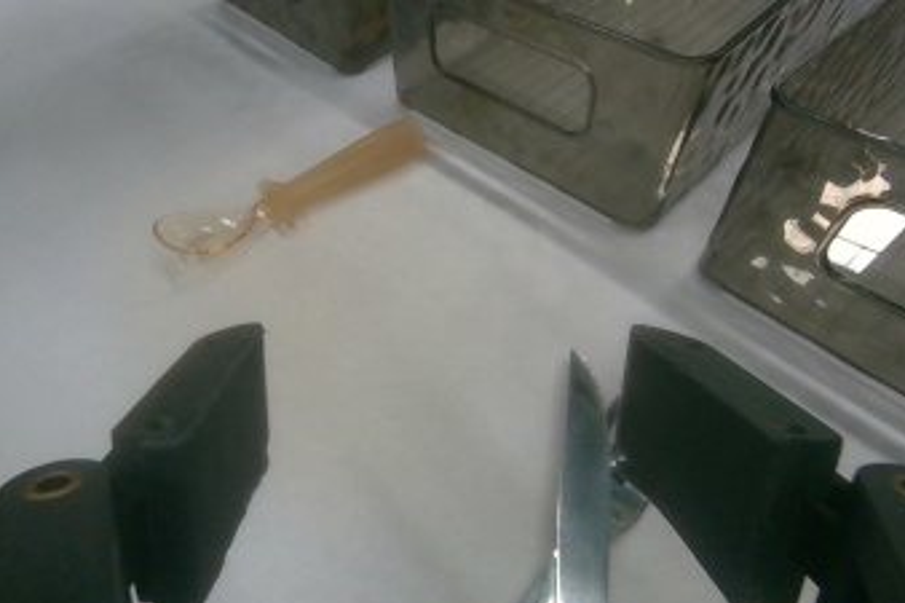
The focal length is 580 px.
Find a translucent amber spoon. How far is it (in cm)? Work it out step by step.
Location: (199, 234)
Opposite edges: (165, 245), (423, 139)
Apparent span = sqrt((423 - 165)^2 + (245 - 139)^2) = 279 px
True span ≈ 12.8 cm
Distance = focal length * true span / apparent span = 580 * 12.8 / 279 = 26.6 cm
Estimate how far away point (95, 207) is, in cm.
28.1
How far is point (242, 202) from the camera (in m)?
0.273
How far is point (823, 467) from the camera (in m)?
0.068
